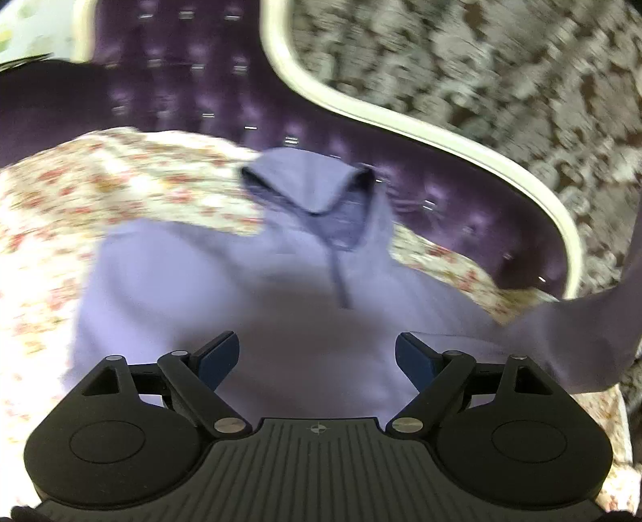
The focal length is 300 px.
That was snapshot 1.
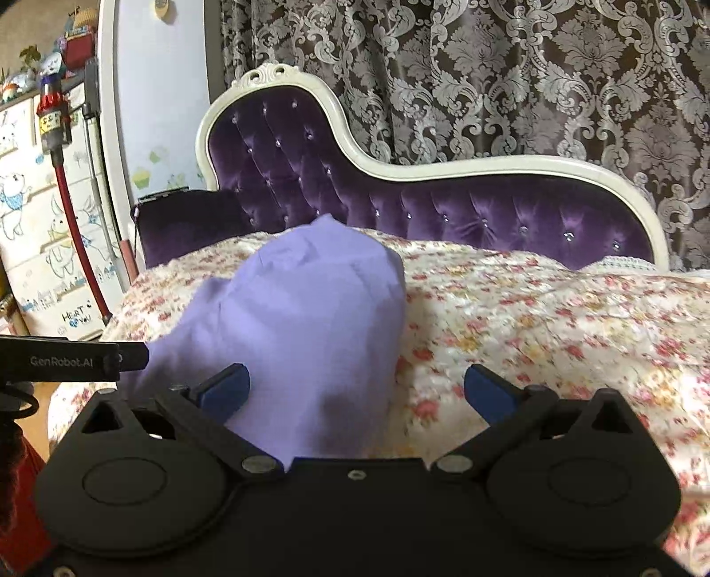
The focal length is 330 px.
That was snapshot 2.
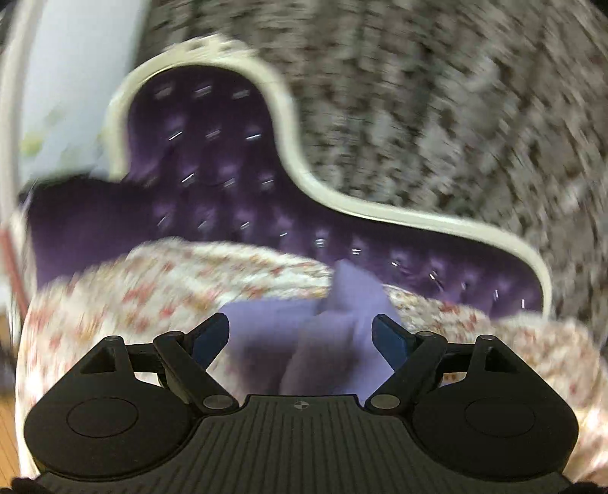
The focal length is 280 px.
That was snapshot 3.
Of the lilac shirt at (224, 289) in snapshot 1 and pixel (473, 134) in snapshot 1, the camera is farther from pixel (473, 134) in snapshot 1.
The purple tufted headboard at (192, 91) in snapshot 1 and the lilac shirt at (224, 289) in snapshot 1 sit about 497 millimeters from each other.
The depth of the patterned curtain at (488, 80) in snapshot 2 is 527 millimeters.
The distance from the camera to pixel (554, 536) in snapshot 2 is 34 millimeters.
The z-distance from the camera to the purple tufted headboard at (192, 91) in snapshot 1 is 504 millimeters.
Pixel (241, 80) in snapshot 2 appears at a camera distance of 849 millimeters.
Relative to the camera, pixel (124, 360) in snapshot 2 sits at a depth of 165 millimeters.
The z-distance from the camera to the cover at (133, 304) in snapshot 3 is 408 millimeters.
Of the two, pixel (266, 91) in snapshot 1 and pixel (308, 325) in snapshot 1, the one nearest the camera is pixel (308, 325) in snapshot 1.
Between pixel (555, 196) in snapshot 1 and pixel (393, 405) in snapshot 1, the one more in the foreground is pixel (393, 405) in snapshot 1.
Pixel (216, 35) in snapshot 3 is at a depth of 540 millimeters.
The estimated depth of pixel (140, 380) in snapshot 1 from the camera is 79 millimeters.
